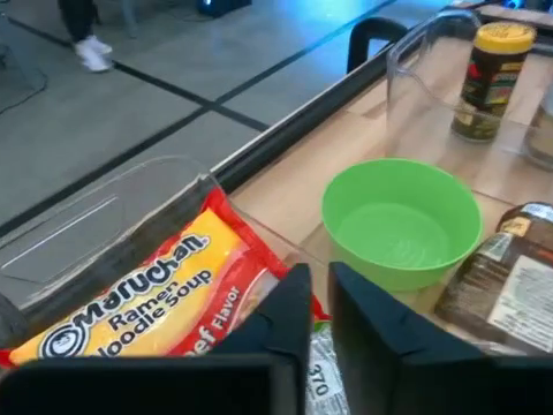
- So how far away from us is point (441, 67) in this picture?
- about 542 mm
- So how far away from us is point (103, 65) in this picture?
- about 2817 mm
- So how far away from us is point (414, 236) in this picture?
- about 314 mm
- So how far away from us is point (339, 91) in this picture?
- about 489 mm
